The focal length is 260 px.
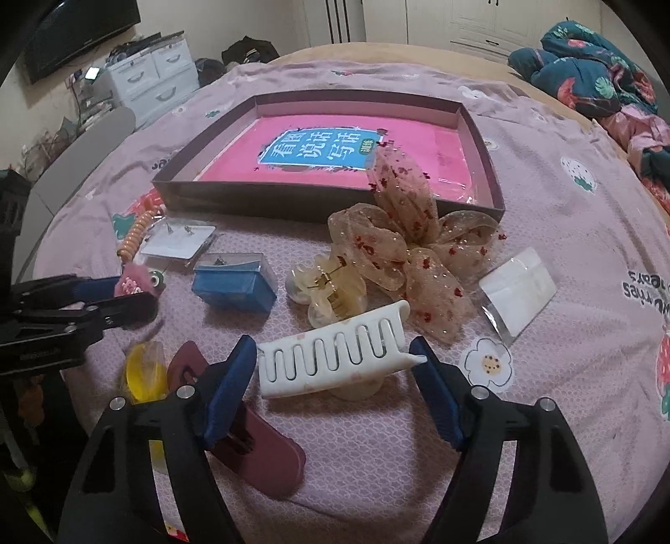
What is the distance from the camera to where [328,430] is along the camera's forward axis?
10.8cm

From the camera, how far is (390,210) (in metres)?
0.134

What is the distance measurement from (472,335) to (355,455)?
9.0 centimetres

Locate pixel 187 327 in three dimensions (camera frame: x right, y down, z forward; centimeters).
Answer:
(-9.5, 3.4, 14.6)

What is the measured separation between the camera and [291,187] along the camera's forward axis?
160mm

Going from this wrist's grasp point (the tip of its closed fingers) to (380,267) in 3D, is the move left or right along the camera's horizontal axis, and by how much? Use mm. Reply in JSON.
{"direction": "right", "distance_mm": 22}

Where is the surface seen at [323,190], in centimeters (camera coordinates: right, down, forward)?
(-0.6, -5.4, 15.7)

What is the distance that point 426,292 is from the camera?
12.4 centimetres

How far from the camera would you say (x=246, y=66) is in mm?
576

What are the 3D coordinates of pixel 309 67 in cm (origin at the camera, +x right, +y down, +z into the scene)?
(-6.0, -53.7, 50.1)

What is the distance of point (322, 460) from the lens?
3.93 inches

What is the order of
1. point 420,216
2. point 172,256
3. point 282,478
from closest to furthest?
point 282,478 < point 420,216 < point 172,256

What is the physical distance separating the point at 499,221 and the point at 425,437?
136mm

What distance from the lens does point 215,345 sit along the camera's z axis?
0.452ft

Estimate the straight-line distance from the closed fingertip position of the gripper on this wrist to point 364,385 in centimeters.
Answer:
2.6

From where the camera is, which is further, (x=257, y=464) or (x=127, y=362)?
(x=127, y=362)

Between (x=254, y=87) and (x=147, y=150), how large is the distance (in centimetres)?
26.2

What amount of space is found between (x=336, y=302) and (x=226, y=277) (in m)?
0.060

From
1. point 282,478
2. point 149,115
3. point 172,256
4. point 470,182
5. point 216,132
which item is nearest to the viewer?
point 282,478

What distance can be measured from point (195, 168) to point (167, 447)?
0.944 ft

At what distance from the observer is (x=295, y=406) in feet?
0.382

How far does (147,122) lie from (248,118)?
3.820 feet

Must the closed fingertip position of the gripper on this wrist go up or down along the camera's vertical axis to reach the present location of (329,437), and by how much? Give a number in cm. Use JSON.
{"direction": "down", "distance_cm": 4.2}

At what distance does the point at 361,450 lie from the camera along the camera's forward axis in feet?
0.330

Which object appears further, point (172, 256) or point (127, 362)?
point (172, 256)

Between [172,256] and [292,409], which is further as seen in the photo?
[172,256]

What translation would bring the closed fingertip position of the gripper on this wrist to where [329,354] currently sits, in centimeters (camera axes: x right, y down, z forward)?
(-0.2, -0.4, -2.7)
